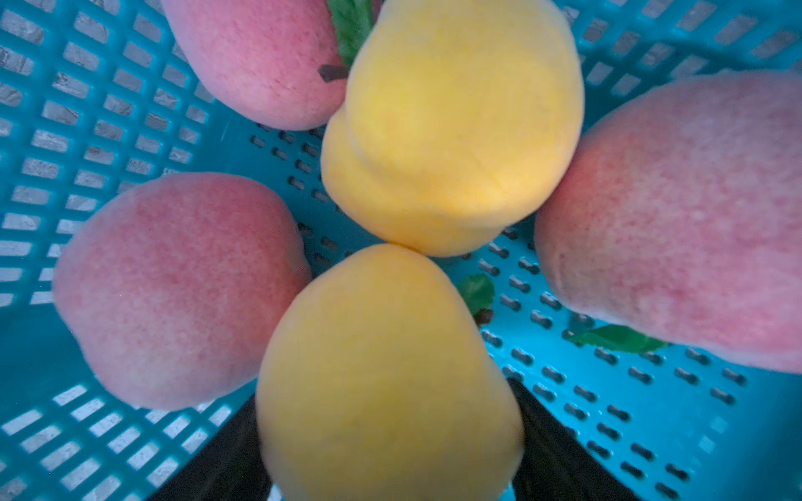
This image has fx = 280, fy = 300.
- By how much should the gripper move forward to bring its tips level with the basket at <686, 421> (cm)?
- 1 cm
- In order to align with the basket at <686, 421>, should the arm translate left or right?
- Right
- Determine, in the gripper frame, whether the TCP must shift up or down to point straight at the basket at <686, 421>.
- Down
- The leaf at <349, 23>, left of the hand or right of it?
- Left
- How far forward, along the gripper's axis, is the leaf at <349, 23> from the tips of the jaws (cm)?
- 3 cm
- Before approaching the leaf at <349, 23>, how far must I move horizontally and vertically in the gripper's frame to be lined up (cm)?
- Left 1 cm, then up 10 cm
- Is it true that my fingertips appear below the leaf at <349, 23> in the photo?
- Yes
